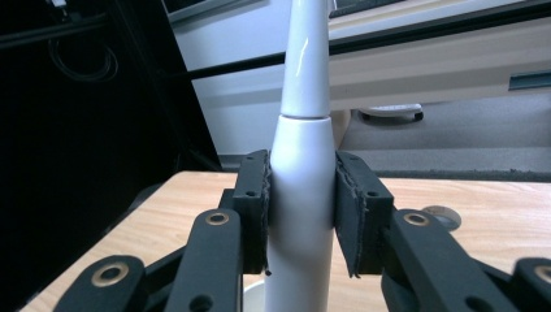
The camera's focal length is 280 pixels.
1. Tell me how far into the scene pixel <511, 43> sits, measured from the camera.
Options: 6.1 ft | 3.4 ft
3.4 ft
2. What's the z-distance of pixel <434, 99> from the camera?
Options: 1.9 ft | 4.0 ft
4.0 ft
3. So how far away from us is pixel <372, 22> in this picture?
Options: 3.7 ft | 1.3 ft | 0.7 ft | 2.2 ft
3.7 ft
4. Checking: how far is pixel <283, 255> from my camera right now?
Options: 0.3 ft | 0.5 ft | 0.7 ft
0.3 ft
5. Range to pixel <385, 170>?
Options: 2.2 ft | 4.6 ft | 9.6 ft
4.6 ft
6. What's the camera depth reading for pixel <490, 164>?
Options: 2.7 ft | 4.1 ft
4.1 ft
7. If you stretched a string from pixel <511, 43> straight to pixel <434, 99>, how long would it be?
Options: 0.5 ft | 1.0 ft | 2.0 ft
1.0 ft
8. please estimate depth for pixel <406, 168>
Options: 4.5 ft | 2.7 ft
4.5 ft
